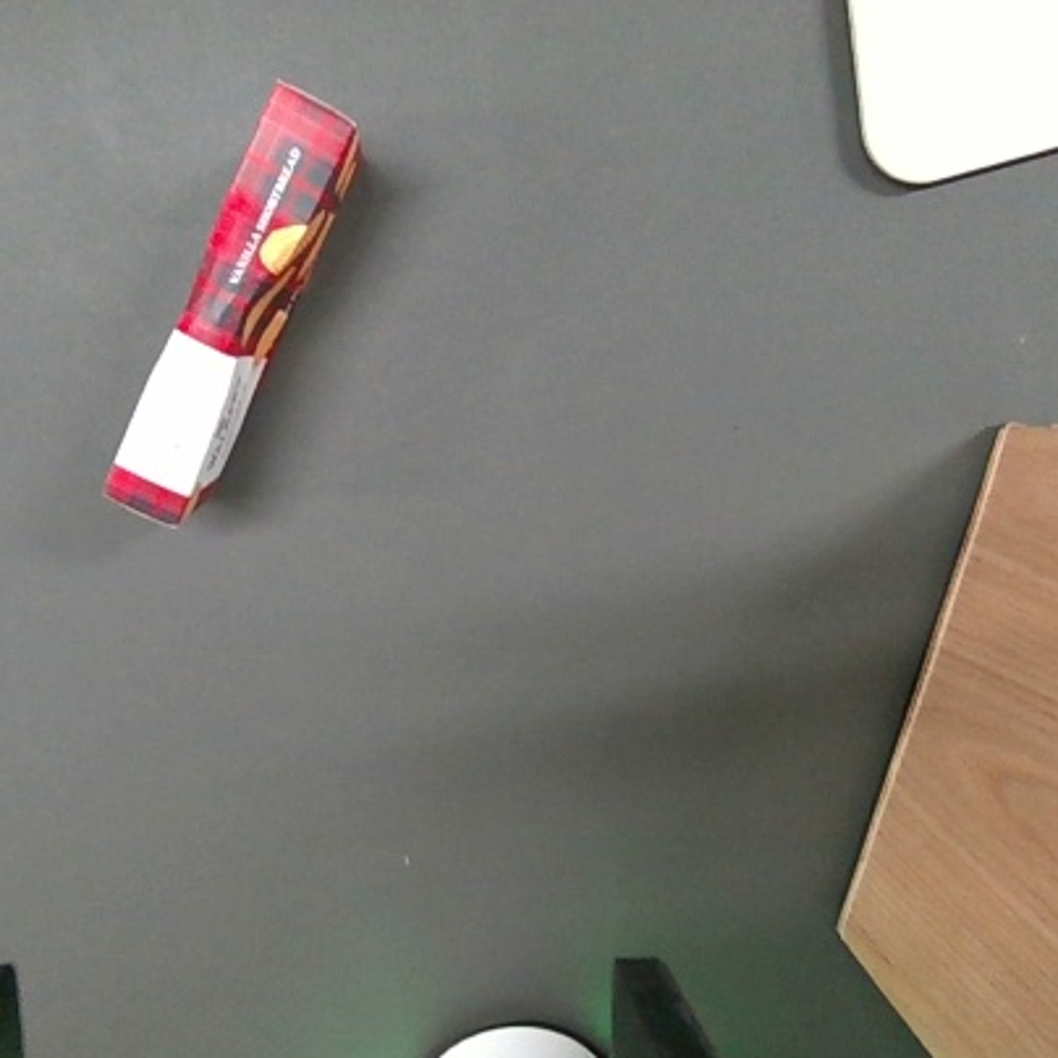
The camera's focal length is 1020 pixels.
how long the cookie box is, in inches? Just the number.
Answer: 8.3
